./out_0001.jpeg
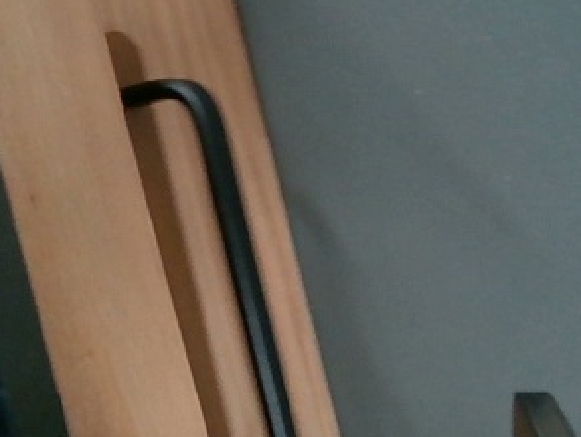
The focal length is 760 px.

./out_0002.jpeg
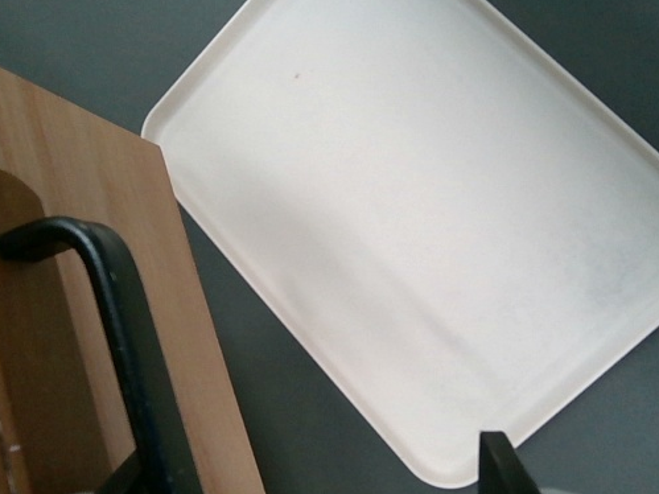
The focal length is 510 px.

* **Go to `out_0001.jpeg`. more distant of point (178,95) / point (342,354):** point (342,354)
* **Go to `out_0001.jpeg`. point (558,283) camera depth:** 362 mm
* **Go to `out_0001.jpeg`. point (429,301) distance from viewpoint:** 385 mm
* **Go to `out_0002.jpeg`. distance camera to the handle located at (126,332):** 122 mm
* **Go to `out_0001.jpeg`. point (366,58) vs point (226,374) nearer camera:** point (226,374)
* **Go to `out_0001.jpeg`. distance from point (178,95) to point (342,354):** 191 mm
